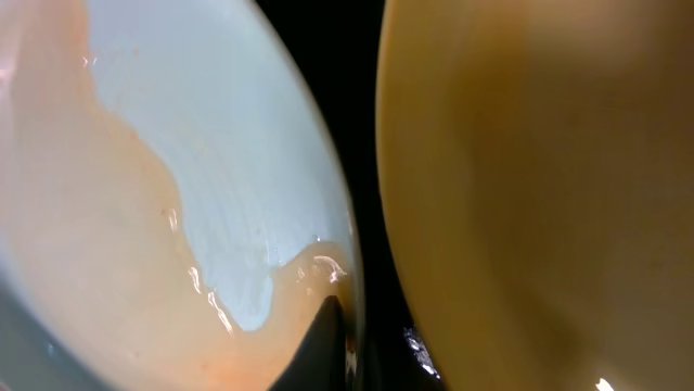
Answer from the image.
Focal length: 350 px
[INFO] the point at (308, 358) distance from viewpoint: 2.5 in
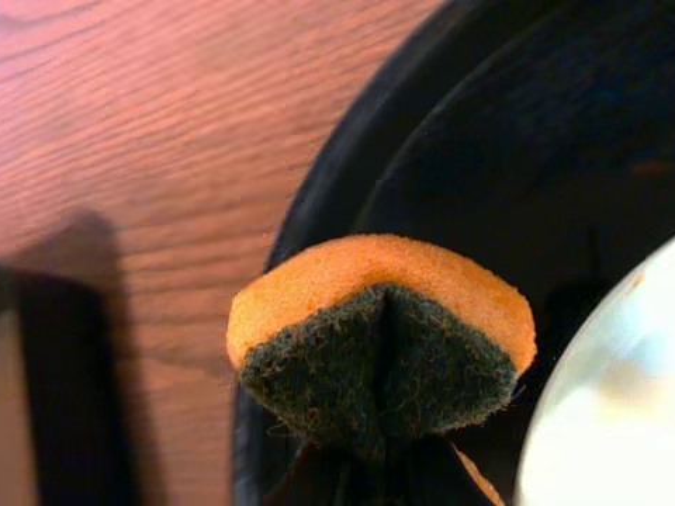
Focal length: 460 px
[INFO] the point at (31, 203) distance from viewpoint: 10.2 in
